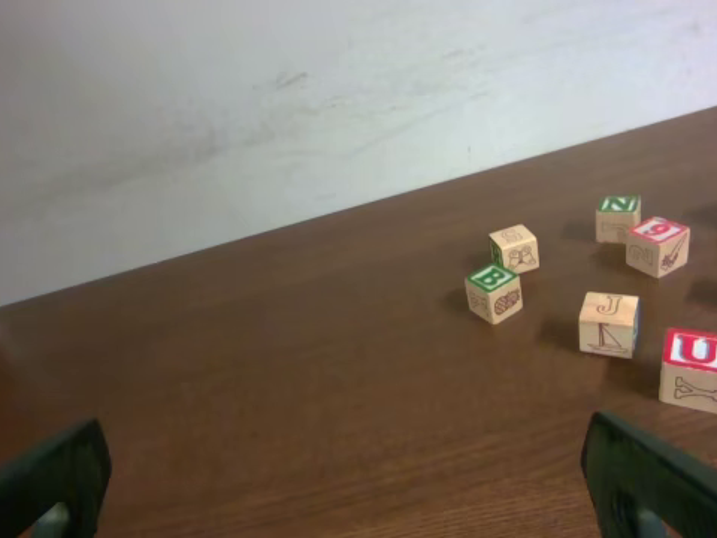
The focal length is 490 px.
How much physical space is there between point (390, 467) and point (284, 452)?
2.92 inches

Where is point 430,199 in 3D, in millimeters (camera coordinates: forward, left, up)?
(586, -87, 83)

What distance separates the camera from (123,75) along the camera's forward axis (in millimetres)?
531

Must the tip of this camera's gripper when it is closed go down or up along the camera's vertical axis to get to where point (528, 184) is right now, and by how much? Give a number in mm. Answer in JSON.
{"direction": "up", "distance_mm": 130}

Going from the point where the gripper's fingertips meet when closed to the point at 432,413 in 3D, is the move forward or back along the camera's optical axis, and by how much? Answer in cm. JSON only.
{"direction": "forward", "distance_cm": 21.9}

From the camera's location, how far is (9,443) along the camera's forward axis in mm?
404

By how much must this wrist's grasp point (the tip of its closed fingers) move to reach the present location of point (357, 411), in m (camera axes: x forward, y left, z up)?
(0.237, -0.002, -0.064)

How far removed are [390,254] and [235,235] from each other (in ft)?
0.789

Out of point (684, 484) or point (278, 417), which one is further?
point (278, 417)

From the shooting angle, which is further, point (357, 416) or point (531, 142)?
point (531, 142)

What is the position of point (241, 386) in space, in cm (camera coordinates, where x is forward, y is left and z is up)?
(38.6, 9.4, -9.4)

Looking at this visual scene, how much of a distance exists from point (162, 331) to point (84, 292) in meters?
0.217

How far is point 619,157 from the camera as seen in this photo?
0.549 m

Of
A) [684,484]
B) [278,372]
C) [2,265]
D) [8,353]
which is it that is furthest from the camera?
[2,265]

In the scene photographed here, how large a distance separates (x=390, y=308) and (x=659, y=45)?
44.7cm

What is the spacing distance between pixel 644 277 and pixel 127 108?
1.798ft

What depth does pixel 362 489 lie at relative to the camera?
280 mm

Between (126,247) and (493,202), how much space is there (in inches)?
18.50

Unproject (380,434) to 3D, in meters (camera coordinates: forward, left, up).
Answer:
(0.311, -0.014, -0.106)

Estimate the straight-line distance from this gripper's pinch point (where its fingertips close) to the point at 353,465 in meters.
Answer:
0.219

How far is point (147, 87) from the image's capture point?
1.768 feet

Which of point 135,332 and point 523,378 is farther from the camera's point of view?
point 135,332

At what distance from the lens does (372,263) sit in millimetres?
496

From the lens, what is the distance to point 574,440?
27.1 cm

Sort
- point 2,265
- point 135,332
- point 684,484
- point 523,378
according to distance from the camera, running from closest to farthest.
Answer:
point 684,484
point 523,378
point 135,332
point 2,265

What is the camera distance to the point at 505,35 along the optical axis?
1.764ft

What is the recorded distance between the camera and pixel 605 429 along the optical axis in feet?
0.291
